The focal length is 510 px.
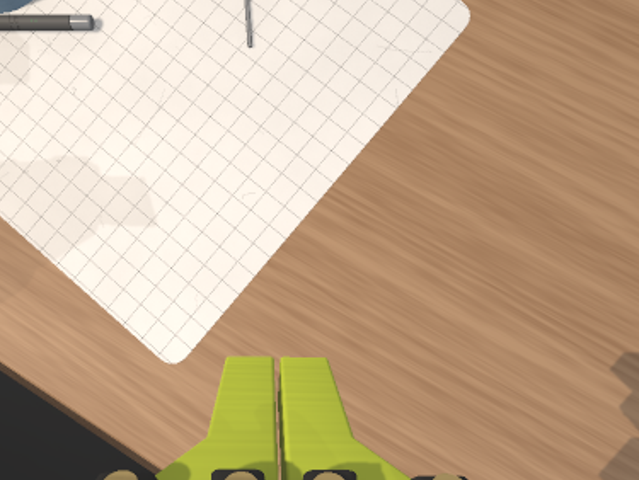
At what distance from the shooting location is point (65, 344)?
0.995ft

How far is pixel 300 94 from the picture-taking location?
0.343m

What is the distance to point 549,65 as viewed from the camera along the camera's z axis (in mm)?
349

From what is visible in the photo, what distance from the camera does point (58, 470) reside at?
2.517 feet

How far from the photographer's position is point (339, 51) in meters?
0.350

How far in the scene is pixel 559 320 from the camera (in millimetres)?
312

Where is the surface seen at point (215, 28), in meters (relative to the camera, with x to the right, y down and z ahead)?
(-0.071, -0.136, 0.354)

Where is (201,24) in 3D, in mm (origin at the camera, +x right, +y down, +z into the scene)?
(-80, -138, 354)

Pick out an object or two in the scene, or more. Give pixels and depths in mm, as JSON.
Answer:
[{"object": "pen", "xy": [0, 22], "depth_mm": 345}]

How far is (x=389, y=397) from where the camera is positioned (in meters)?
0.300

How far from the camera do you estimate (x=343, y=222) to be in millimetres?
325
